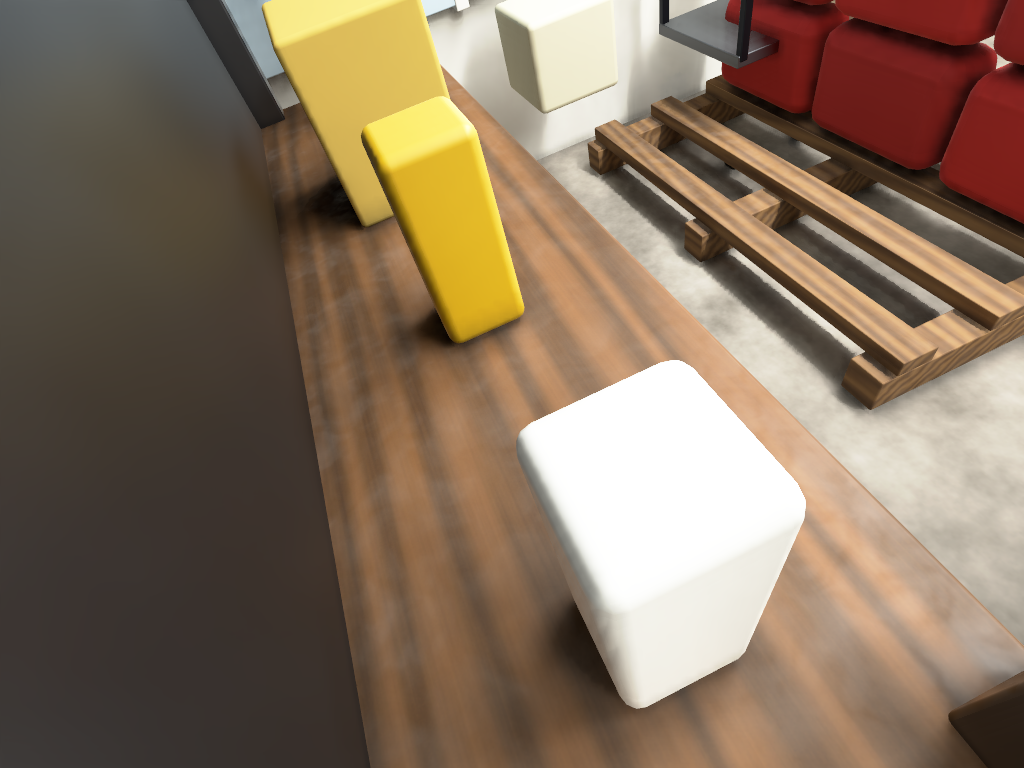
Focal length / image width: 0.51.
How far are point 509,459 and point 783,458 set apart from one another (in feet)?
0.74

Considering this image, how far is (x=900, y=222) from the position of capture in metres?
1.76

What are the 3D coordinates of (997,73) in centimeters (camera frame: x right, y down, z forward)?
(119.0, -76.1, 132.1)

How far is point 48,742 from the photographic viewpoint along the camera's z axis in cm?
16.6

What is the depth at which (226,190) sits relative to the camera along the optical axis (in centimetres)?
65.4

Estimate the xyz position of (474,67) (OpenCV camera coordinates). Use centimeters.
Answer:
(-14.9, -125.9, 214.5)

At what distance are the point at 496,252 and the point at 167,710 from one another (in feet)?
1.38

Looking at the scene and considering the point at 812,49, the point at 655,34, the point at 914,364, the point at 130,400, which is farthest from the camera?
the point at 655,34

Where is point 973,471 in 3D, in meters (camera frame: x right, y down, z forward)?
(1.047, 0.198, 1.222)

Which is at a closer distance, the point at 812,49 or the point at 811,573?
the point at 811,573

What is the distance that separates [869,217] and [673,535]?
1785 millimetres

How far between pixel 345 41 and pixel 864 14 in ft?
5.36

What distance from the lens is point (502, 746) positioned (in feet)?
1.15

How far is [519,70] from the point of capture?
187.5 cm

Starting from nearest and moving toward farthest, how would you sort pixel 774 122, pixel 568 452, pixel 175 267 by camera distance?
pixel 568 452
pixel 175 267
pixel 774 122

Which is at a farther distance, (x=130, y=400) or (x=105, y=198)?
(x=105, y=198)

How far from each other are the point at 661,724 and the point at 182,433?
13.53 inches

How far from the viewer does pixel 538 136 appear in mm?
2437

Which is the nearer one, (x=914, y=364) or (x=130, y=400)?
(x=130, y=400)

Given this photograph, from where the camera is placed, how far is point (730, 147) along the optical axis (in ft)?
6.41

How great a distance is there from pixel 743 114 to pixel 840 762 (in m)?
2.63

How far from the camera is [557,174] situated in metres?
2.40

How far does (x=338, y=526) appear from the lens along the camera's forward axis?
48.3 cm
